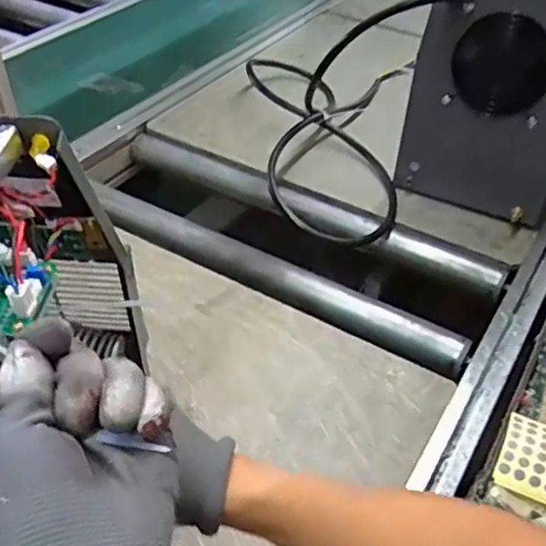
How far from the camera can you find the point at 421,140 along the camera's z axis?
0.82m

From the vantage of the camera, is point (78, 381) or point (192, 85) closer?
point (78, 381)

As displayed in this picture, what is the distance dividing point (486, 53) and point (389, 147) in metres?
0.19

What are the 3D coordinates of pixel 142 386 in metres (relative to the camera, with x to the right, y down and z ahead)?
(-0.059, 0.051, 0.271)

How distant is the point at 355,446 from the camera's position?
0.55 meters

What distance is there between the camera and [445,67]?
75.2 cm

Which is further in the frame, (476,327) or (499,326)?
(476,327)

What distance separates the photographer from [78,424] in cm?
25.9

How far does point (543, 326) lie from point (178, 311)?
403 millimetres

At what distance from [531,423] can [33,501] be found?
462 mm

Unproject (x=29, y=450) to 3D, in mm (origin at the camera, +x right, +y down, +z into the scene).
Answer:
(-93, 68, 228)

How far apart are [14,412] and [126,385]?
0.05m

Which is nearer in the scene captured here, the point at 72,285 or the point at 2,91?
the point at 72,285

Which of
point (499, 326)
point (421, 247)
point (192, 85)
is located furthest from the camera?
point (192, 85)

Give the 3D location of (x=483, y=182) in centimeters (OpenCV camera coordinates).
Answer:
(27.0, -11.3, 80.5)

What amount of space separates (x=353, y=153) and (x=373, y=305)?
30.5 cm

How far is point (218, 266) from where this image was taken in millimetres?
789

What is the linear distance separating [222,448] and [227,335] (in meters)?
0.32

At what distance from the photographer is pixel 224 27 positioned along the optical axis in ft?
4.49

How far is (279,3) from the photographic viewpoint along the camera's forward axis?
1463 millimetres

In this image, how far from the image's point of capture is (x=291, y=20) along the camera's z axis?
1371mm

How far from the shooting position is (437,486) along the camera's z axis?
52.9cm

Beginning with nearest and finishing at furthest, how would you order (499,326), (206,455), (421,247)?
(206,455)
(499,326)
(421,247)
